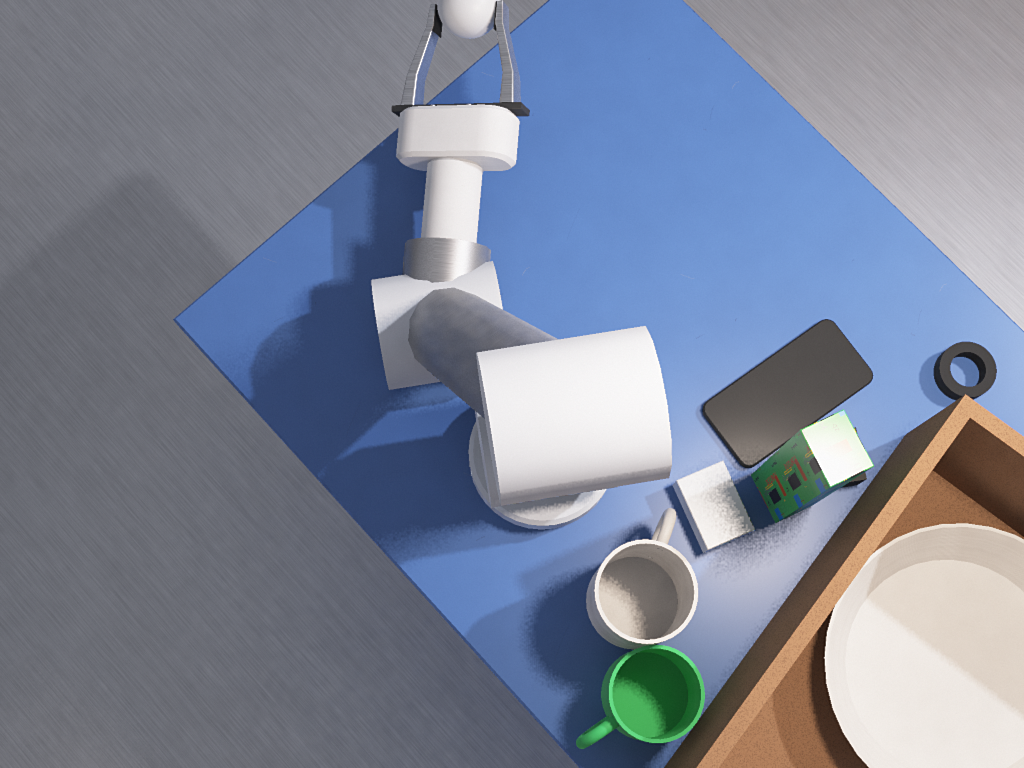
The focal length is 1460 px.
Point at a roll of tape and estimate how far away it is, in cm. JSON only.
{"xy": [975, 356], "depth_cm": 131.4}
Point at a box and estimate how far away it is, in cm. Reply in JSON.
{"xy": [811, 466], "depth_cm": 110.6}
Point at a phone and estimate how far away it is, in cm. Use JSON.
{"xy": [787, 393], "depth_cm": 131.0}
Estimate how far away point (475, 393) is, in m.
1.001
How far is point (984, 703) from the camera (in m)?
1.254
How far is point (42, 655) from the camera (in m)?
1.971
